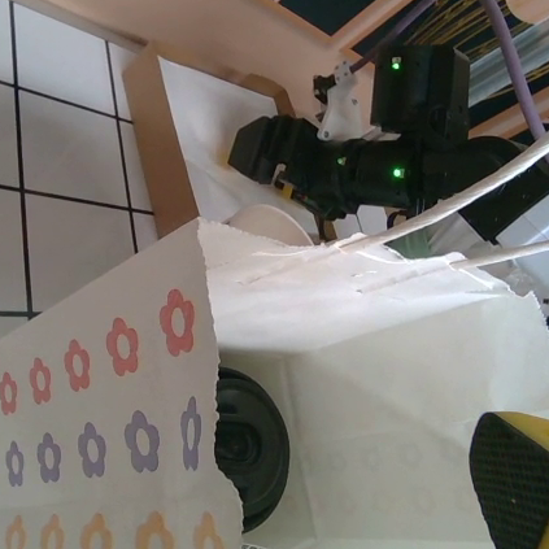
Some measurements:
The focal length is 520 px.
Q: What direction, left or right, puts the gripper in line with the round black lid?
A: right
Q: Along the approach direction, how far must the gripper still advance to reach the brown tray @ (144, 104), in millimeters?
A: 437 mm
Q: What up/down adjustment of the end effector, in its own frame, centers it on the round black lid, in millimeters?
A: 155 mm down
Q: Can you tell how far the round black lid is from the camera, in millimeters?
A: 286 mm
